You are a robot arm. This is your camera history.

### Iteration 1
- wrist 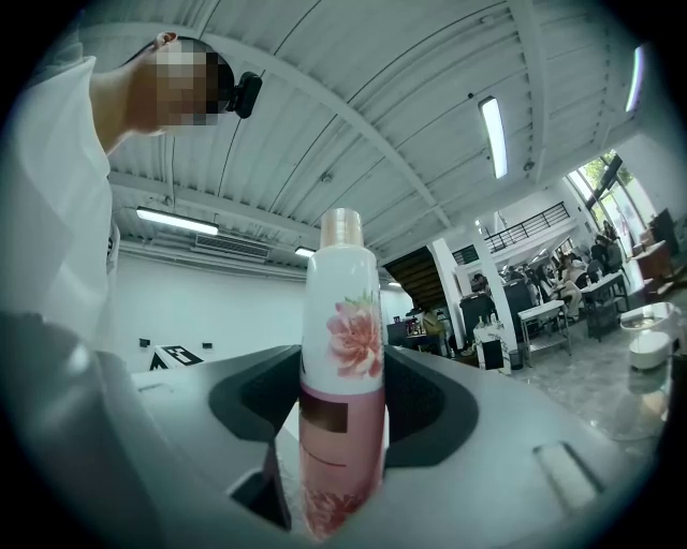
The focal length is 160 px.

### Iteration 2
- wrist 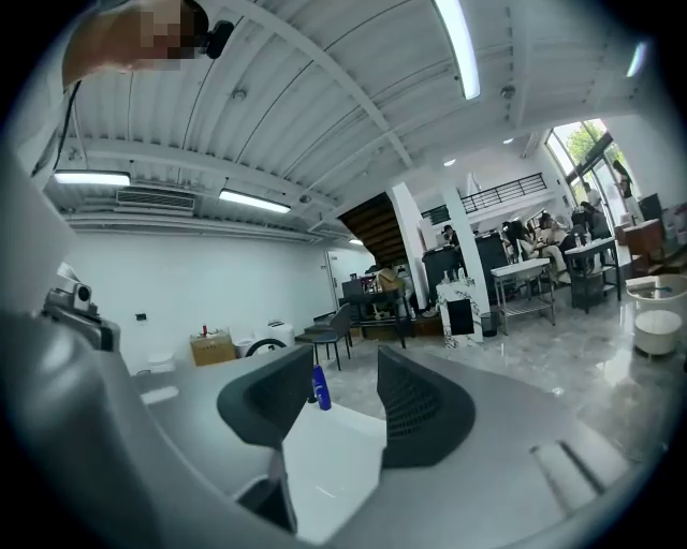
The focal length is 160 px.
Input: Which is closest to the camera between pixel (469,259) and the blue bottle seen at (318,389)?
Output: The blue bottle seen at (318,389)
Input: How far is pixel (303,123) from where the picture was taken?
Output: 1.45 m
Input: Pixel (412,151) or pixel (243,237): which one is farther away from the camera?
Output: Pixel (243,237)
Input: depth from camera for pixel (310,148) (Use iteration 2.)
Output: 1.83 m
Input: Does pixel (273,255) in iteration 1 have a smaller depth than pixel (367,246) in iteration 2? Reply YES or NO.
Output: YES
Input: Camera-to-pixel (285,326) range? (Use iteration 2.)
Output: 3.20 m
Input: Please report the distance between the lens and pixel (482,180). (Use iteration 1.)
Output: 1.91 m
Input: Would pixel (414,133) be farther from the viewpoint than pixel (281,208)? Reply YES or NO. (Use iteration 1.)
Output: NO
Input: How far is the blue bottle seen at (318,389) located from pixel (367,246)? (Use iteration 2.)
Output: 4.11 m
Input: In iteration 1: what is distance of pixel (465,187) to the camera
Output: 2.05 m
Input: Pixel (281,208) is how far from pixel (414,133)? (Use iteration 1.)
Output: 1.90 m
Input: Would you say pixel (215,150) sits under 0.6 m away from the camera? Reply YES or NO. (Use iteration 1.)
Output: NO
